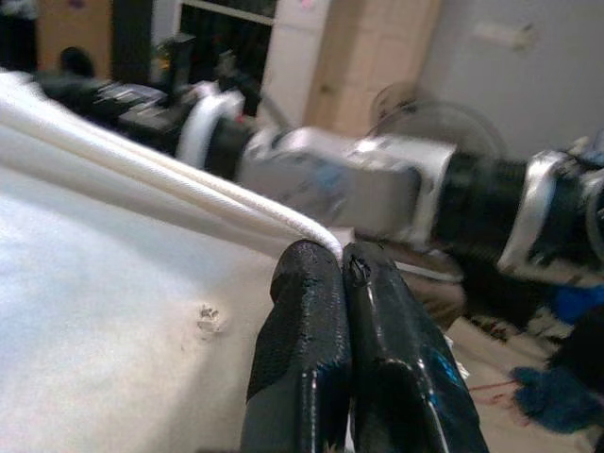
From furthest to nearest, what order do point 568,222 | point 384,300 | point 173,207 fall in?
point 568,222, point 173,207, point 384,300

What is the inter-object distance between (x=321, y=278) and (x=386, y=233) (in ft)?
0.516

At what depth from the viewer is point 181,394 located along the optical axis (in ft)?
0.286

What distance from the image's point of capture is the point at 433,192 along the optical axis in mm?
211

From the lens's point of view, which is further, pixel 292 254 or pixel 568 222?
pixel 568 222

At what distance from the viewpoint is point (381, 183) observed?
0.692 ft

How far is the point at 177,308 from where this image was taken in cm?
10.1

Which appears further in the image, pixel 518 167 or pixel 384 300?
pixel 518 167

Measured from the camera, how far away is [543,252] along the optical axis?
20.8 cm

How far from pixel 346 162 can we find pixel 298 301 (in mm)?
153

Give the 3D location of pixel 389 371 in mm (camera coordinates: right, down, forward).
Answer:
(13, 22, 58)

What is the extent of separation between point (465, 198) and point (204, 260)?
155mm

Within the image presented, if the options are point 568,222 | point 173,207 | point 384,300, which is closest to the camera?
point 384,300

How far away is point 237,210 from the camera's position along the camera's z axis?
0.094 m

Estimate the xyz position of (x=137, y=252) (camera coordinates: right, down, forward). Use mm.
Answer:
(-47, 7, 106)

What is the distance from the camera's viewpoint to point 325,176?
214 millimetres

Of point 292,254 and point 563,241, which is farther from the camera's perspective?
point 563,241

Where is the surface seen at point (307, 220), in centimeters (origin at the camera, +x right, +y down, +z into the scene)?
(0.0, -0.2, 9.3)

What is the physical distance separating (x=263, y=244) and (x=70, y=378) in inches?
2.05

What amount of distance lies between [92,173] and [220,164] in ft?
0.403

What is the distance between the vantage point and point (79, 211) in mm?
108

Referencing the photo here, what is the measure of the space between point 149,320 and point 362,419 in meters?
0.063

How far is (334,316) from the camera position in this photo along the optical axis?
6.6cm
